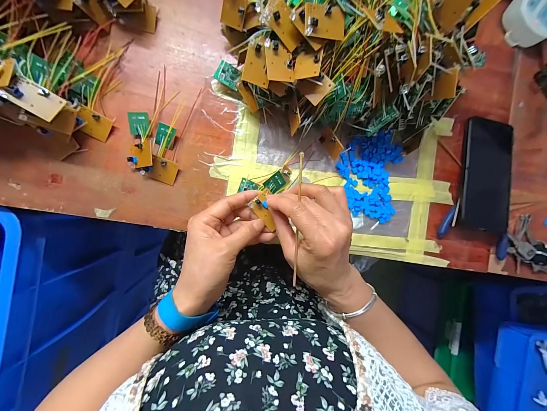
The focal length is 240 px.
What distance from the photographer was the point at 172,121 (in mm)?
316

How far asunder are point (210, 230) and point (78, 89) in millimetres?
259

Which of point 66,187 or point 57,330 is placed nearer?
point 66,187

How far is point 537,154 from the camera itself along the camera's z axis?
0.415 metres

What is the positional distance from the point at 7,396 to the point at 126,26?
54.7 cm

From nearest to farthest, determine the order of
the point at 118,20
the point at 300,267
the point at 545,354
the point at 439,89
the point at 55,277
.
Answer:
the point at 300,267 → the point at 439,89 → the point at 118,20 → the point at 55,277 → the point at 545,354

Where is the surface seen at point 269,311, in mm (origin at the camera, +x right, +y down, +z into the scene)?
(-5, 134, 304)

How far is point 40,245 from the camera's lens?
0.357 m

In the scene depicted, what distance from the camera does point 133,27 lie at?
32.7 cm

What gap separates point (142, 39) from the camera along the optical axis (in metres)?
0.329

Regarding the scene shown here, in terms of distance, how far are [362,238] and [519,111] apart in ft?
1.184

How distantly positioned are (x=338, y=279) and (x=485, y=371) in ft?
2.727

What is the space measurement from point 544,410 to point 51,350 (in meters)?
1.183

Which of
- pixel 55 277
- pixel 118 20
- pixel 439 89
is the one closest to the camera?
pixel 439 89

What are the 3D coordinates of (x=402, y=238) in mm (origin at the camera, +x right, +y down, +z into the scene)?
(199, 51, 368)

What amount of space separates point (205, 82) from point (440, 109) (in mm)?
322

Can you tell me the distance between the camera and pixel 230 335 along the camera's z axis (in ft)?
0.730

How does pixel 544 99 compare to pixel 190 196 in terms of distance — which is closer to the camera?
pixel 190 196

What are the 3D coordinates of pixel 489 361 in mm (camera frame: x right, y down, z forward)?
(628, 451, 693)

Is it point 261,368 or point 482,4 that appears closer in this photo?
point 261,368

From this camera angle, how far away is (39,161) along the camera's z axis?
1.018 feet

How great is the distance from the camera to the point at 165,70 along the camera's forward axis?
0.330 metres

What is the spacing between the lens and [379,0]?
25.8cm
